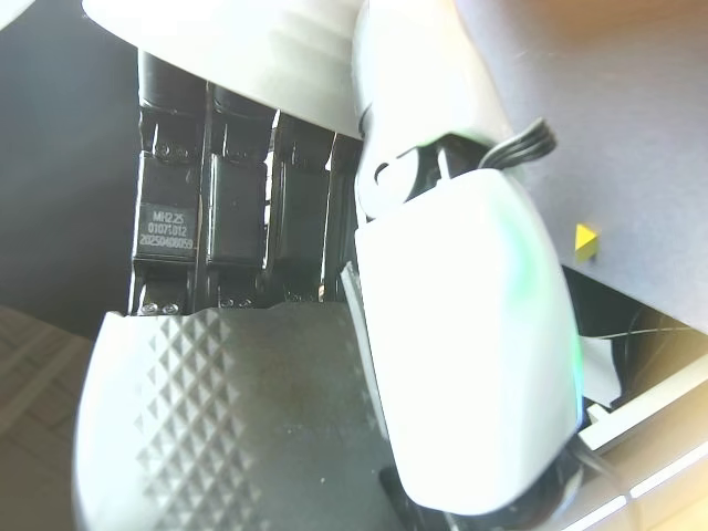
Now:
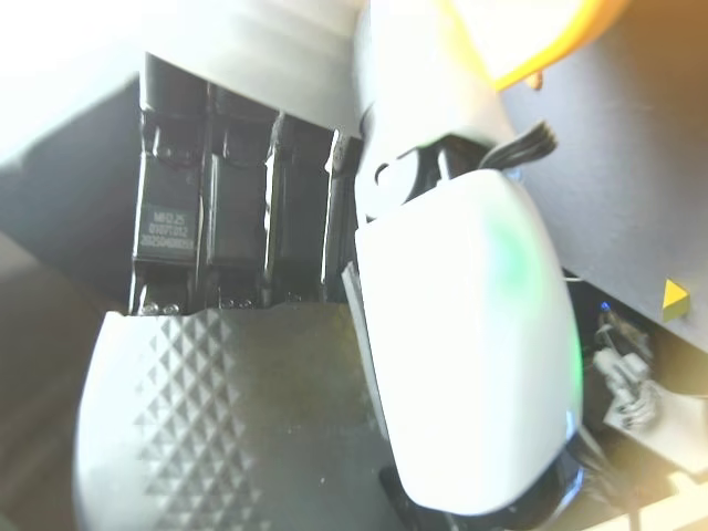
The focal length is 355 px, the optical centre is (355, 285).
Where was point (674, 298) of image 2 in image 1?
[584, 240]
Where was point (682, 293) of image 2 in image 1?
[591, 235]
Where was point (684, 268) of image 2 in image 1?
[592, 210]
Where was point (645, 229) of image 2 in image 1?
[556, 177]
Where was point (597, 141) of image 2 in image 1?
[510, 93]
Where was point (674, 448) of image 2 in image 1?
[589, 385]
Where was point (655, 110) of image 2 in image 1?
[561, 55]
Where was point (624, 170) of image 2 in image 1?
[536, 120]
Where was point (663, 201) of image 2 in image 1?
[571, 147]
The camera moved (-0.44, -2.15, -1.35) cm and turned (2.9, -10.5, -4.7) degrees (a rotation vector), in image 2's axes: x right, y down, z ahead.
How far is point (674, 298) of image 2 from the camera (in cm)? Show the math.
Same point in image 1: (584, 240)
Lens distortion: too large to triangulate
Estimated depth ≈ 34.7 cm
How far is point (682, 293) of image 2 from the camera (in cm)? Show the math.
Same point in image 1: (591, 235)
Lens distortion: too large to triangulate
Estimated depth ≈ 34.4 cm
